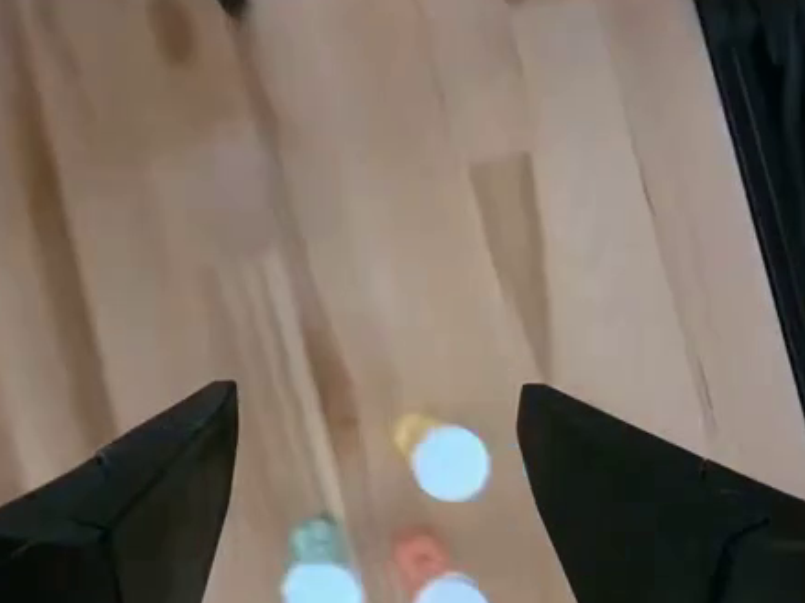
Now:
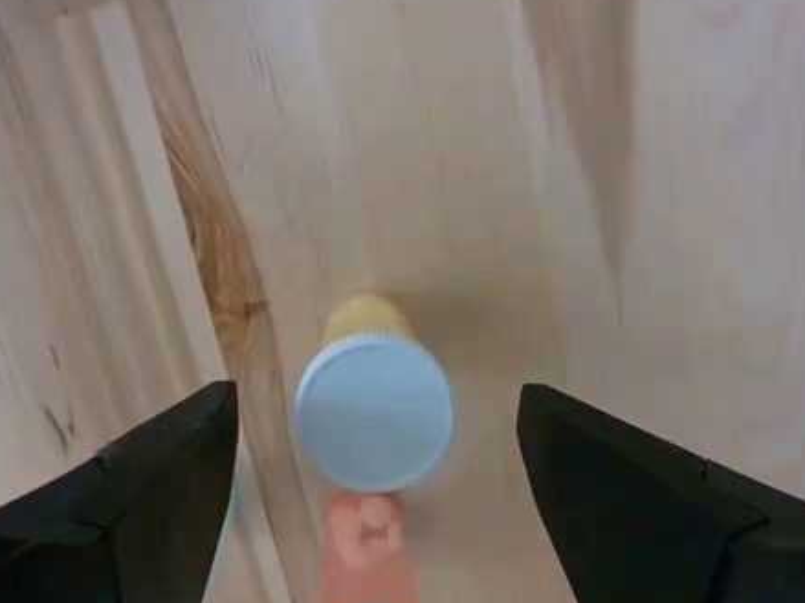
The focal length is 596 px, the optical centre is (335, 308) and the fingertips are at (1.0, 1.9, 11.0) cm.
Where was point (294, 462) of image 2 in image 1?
[373, 521]
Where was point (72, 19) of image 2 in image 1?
[251, 262]
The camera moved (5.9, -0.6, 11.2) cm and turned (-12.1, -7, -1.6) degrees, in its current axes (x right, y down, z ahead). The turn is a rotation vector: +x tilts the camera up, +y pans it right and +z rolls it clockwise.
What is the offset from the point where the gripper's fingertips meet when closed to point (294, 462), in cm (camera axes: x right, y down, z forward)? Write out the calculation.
Same point in image 1: (373, 521)
Lens distortion: small
Without the rotation = (373, 521) rotated by (12.1, 7, 1.6) degrees = (439, 391)
Shift in x = 439 − 294 = 145 px
Pixels from centre = 439 − 335 = 104 px
Depth = (focal length × move right − pixels from centre × move ahead) ÷ shift = (596 × 5.9 − 104 × 11.2) ÷ 145 = (3516.4 − 1164.8) ÷ 145 = 2351.6 ÷ 145 = 16.2 cm
Right of the camera = (x − centre x) × depth ÷ focal length = (294 − 335) × 16.2 ÷ 596 = -1.1 cm
Down from the camera = (y − centre y) × depth ÷ focal length = (462 − 308) × 16.2 ÷ 596 = 4.2 cm
From the fingertips = (right, down, depth) − fingertips = (-1.1, 4.2, 16.2) − (1.0, 1.9, 11.0) = (-2.1, 2.3, 5.2) cm
Between the fingers? no
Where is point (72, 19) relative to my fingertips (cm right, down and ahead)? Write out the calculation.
Same point in image 1: (251, 262)
Lens distortion: small
Without the rotation = (251, 262) rotated by (12.1, 7, 1.6) degrees = (326, 131)
Shift in x = 326 − 72 = 254 px
Pixels from centre = 326 − 335 = -9 px
Depth = (focal length × move right − pixels from centre × move ahead) ÷ shift = (596 × 5.9 − (-9) × 11.2) ÷ 254 = (3516.4 − (-100.8)) ÷ 254 = 3617.2 ÷ 254 = 14.2 cm
Right of the camera = (x − centre x) × depth ÷ focal length = (72 − 335) × 14.2 ÷ 596 = -6.3 cm
Down from the camera = (y − centre y) × depth ÷ focal length = (19 − 308) × 14.2 ÷ 596 = -6.9 cm
From the fingertips = (right, down, depth) − fingertips = (-6.3, -6.9, 14.2) − (1.0, 1.9, 11.0) = (-7.3, -8.8, 3.2) cm
Between the fingers? no
